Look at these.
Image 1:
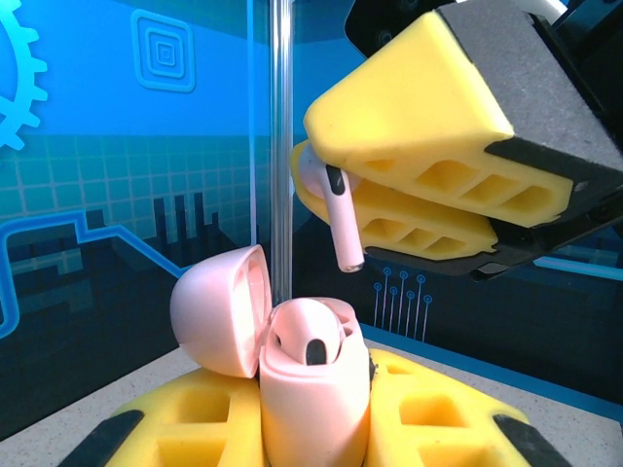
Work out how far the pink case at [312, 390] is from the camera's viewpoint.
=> About 6.7 cm from the camera.
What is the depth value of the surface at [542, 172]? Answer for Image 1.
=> Maybe 7.8 cm.
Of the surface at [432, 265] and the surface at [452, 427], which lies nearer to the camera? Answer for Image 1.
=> The surface at [452, 427] sits closer.
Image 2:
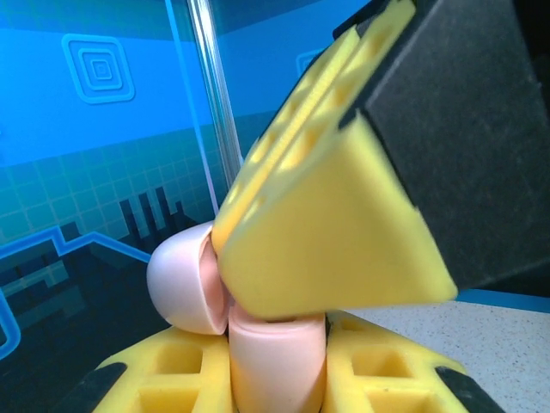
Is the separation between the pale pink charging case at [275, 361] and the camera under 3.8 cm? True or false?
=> False
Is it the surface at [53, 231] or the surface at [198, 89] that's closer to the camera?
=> The surface at [53, 231] is closer.
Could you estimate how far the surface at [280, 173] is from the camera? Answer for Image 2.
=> It's about 6.1 cm away.
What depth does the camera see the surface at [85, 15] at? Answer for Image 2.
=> Around 58.1 cm.
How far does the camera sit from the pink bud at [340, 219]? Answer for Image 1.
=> Estimated at 8.1 cm.
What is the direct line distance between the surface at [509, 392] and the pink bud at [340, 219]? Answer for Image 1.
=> About 68.3 cm, straight-line.
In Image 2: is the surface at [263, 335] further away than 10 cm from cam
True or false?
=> False
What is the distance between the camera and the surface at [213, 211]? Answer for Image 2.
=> Roughly 84.9 cm.
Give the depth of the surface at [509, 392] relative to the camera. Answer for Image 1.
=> Approximately 62.1 cm.
